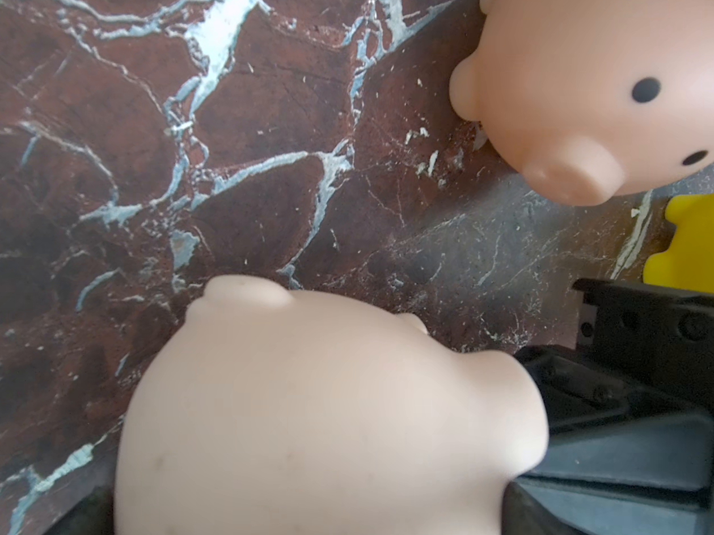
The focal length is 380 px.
What's the camera depth reading for point column 489, row 501? Tell me briefly.
Roughly 8.9cm.
Tell me how far into the scene point column 384, row 140 sits, measured from the camera. Answer in a sentence.
Point column 384, row 140 sits about 18.4cm away.
What is the depth value of point column 58, row 376? Tell me briefly.
11.7cm, roughly.
Estimate the distance from the camera to point column 54, row 120. Tell me briefly.
Approximately 11.4cm.
Looking at this photo, what's the depth of point column 186, row 70? Tell me briefly.
13.6cm from the camera.
How far away from the viewer does point column 657, row 151 sit? Tell me briefly.
Close to 15.2cm.
Work out how far point column 129, row 36 is from the camera's viewpoint. Tell me briefly.
12.6cm from the camera.
dist point column 58, row 376 to point column 657, row 151? Tell me briefly.
Somewhere around 22.1cm.
